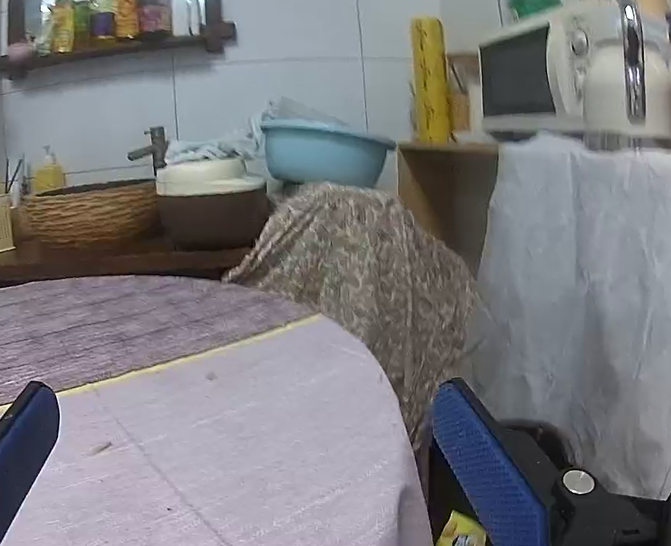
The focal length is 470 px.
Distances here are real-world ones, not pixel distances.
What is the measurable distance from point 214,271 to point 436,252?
1.721 ft

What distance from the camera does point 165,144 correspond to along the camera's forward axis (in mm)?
1244

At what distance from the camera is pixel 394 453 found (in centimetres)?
33.5

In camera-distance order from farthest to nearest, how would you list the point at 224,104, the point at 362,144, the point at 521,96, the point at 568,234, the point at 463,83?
the point at 224,104, the point at 463,83, the point at 362,144, the point at 521,96, the point at 568,234

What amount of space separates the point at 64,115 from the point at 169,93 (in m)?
0.352

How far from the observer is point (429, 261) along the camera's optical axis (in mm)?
1096

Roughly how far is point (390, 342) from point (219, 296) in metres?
0.526

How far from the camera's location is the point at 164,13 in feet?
3.663

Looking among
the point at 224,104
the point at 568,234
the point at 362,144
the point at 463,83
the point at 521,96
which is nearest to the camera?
the point at 568,234

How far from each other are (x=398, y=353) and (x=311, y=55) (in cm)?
92.2

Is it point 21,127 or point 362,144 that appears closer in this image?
point 362,144

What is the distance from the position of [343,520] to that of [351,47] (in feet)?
4.566

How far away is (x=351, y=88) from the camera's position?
1393 millimetres

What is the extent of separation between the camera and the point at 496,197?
0.859 m

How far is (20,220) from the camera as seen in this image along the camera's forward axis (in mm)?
1101

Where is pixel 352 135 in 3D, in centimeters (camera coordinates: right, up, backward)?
(4.4, 30.8, -102.7)

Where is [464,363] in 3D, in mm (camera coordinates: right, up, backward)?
(289, -198, -989)

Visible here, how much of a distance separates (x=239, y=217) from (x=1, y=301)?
514 mm

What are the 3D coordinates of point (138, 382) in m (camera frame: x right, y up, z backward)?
(-0.190, -0.110, -0.422)

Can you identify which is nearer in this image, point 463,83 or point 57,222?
point 57,222

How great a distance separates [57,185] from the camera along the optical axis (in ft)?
4.040

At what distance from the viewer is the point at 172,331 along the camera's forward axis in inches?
21.38

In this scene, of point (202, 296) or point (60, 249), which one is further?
point (60, 249)
